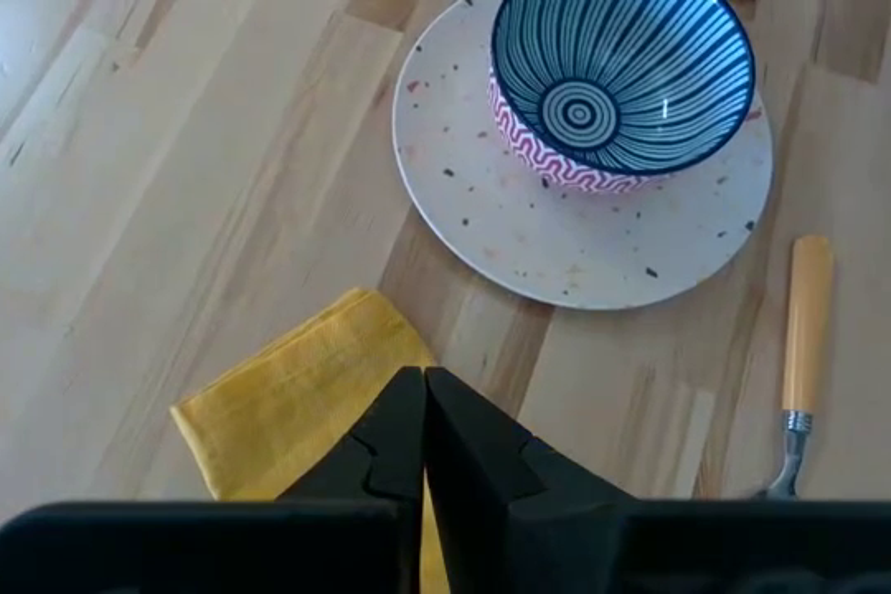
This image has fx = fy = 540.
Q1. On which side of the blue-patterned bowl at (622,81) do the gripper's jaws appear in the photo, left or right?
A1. Left

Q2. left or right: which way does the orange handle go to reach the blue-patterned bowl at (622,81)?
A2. Left

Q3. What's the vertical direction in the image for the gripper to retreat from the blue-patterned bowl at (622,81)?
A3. Down

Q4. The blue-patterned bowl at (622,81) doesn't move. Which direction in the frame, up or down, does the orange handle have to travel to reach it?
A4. Up

